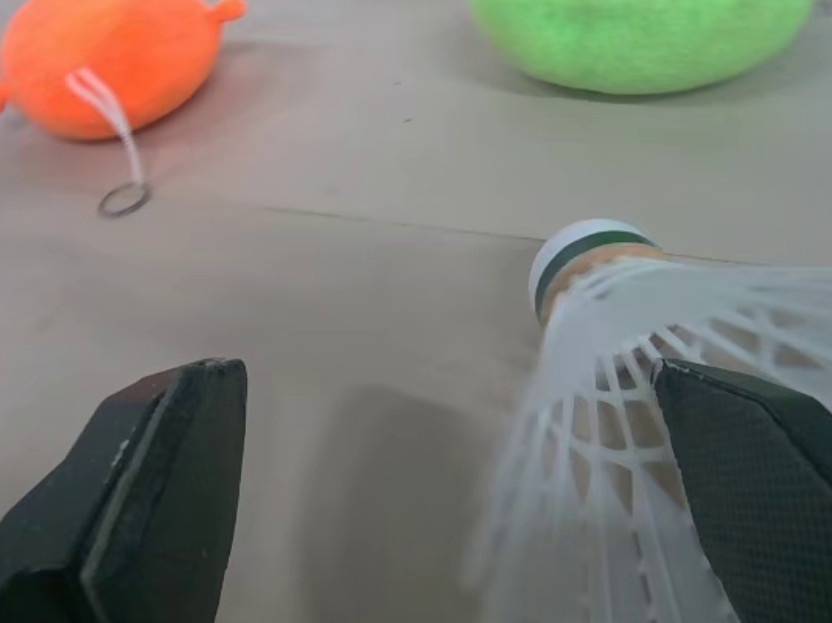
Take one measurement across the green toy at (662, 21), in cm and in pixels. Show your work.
True span ≈ 9.4 cm
Endpoints: (478, 21), (804, 21)
Span in the image = 804 − 478 = 326 px
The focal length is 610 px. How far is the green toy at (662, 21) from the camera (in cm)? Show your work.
Distance = focal length × true span ÷ span in the image = 610 × 9.4 ÷ 326 = 17.6 cm
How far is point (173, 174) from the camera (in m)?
0.218
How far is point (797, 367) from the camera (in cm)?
11.4
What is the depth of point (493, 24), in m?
0.196
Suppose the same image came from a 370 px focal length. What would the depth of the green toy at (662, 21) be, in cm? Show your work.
Distance = focal length × true span ÷ span in the image = 370 × 9.4 ÷ 326 = 10.7 cm
